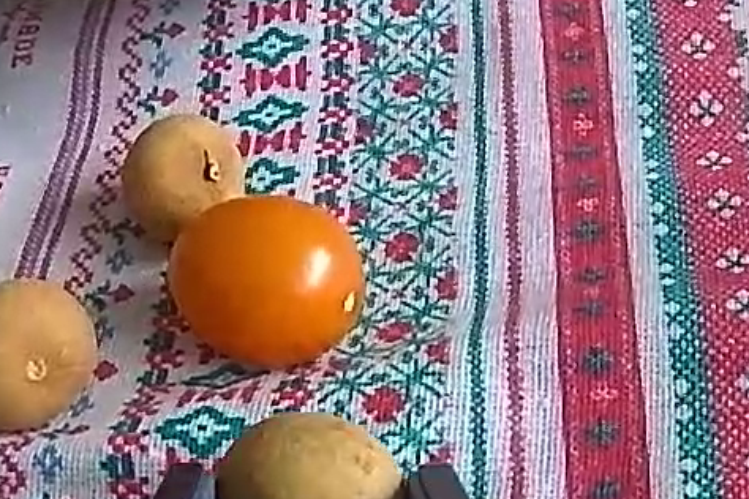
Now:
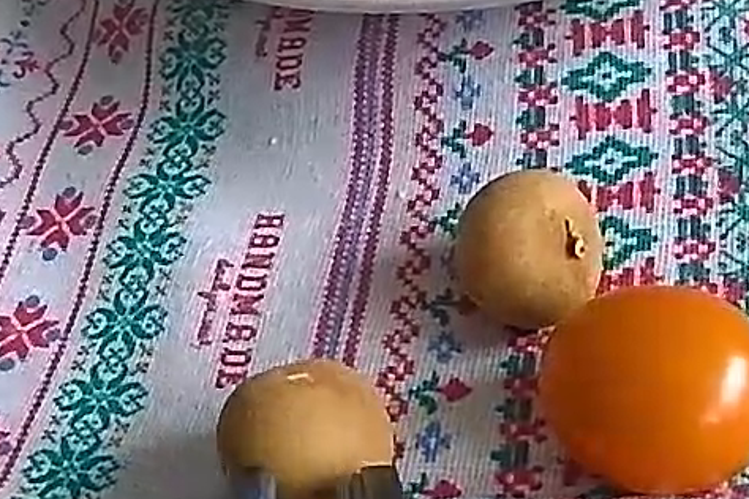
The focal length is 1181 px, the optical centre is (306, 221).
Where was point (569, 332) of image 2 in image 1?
[189, 234]
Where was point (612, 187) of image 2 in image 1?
[268, 134]
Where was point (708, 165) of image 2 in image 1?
[349, 114]
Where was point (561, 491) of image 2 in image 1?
[197, 368]
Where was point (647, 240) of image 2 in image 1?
[290, 176]
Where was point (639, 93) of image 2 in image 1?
[297, 60]
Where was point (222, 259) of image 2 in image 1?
out of view
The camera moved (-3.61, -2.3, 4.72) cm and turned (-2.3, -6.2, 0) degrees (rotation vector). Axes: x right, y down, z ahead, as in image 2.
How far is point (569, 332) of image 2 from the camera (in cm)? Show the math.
Same point in image 1: (189, 234)
Lens distortion: small
Without the rotation = (189, 234) rotated by (2.3, 6.2, 0) degrees = (317, 187)
Shift in x = 317 - 569 = -252 px
Pixels from centre = 317 - 306 = 11 px
Depth = (focal length * move right - pixels from centre * move ahead) / shift = (1181 * (-3.61) - 11 * 4.72) / (-252) = (-4263.41 - 51.92) / (-252) = -4315.33 / (-252) = 17.1 cm
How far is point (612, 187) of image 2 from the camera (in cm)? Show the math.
Same point in image 1: (268, 134)
Lens distortion: small
Without the rotation = (268, 134) rotated by (2.3, 6.2, 0) degrees = (396, 86)
Shift in x = 396 - 612 = -216 px
Pixels from centre = 396 - 306 = 90 px
Depth = (focal length * move right - pixels from centre * move ahead) / shift = (1181 * (-3.61) - 90 * 4.72) / (-216) = (-4263.41 - 424.8) / (-216) = -4688.21 / (-216) = 21.7 cm
